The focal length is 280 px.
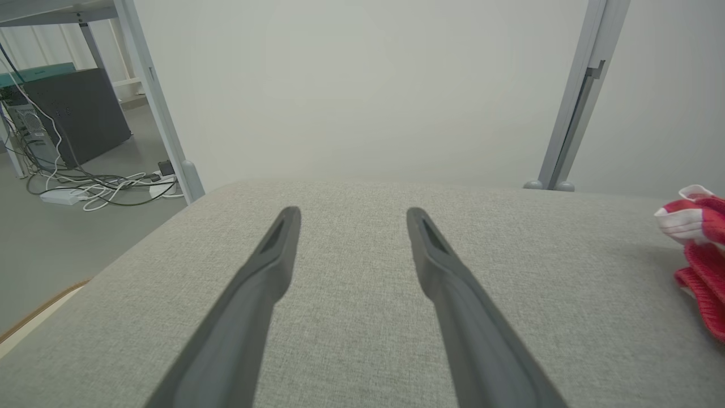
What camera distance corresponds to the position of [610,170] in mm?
597

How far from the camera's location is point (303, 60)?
61.0 cm

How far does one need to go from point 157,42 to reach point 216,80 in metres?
0.17

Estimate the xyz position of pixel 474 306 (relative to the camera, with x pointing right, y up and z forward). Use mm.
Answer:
(26, -26, 64)

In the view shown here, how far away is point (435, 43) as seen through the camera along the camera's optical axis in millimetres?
543

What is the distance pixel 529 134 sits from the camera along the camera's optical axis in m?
0.59

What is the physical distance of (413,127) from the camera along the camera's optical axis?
637mm

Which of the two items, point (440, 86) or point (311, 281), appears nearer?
point (311, 281)

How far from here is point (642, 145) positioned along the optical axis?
55.7 cm

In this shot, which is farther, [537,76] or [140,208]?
[140,208]

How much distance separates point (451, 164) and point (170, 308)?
0.60 m

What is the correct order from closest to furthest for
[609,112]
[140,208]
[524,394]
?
1. [524,394]
2. [609,112]
3. [140,208]

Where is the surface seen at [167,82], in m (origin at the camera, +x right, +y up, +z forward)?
(-0.510, 0.296, 0.706)

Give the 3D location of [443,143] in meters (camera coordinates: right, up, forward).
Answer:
(0.187, 0.122, 0.640)

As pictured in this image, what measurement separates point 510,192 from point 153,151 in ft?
5.77

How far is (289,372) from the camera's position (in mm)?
178

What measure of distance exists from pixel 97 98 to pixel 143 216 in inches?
36.40

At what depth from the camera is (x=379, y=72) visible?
59.1 centimetres

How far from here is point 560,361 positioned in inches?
6.76

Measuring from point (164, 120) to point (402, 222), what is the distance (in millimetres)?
803

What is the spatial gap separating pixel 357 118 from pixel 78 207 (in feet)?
4.12

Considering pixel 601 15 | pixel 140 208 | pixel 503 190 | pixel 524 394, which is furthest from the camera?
pixel 140 208

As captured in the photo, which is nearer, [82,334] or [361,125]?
[82,334]
